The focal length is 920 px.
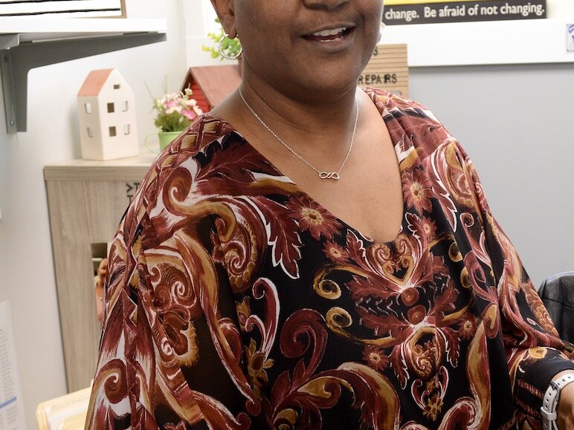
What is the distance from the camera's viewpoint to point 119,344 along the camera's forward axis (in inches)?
39.6

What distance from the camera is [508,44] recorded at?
2426 mm

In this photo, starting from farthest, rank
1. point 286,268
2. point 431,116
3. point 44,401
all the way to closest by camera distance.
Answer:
point 44,401, point 431,116, point 286,268

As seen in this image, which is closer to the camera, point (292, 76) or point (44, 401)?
point (292, 76)

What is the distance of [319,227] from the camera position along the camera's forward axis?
3.30 feet

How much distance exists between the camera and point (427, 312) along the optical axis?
103 cm

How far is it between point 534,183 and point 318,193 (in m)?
1.57

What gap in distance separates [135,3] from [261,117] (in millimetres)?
1555

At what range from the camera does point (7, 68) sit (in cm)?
200

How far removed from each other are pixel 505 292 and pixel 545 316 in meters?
0.09

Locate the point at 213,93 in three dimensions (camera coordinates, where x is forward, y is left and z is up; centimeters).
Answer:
(226, 18, 29)

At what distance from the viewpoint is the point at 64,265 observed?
2187 mm

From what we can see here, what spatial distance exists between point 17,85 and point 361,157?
1.13m

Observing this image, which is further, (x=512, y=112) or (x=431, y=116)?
(x=512, y=112)

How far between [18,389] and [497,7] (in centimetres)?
154

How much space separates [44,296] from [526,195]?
1279 millimetres

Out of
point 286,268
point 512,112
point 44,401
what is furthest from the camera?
point 512,112

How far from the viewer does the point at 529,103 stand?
2.44 metres

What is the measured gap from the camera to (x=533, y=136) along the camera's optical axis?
96.7 inches

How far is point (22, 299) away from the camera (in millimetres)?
2094

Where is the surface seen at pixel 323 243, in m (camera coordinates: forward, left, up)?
(1.00, -0.04, -0.03)

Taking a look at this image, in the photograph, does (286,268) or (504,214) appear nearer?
(286,268)

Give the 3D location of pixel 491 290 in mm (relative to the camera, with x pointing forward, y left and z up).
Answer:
(1118, -251, -93)
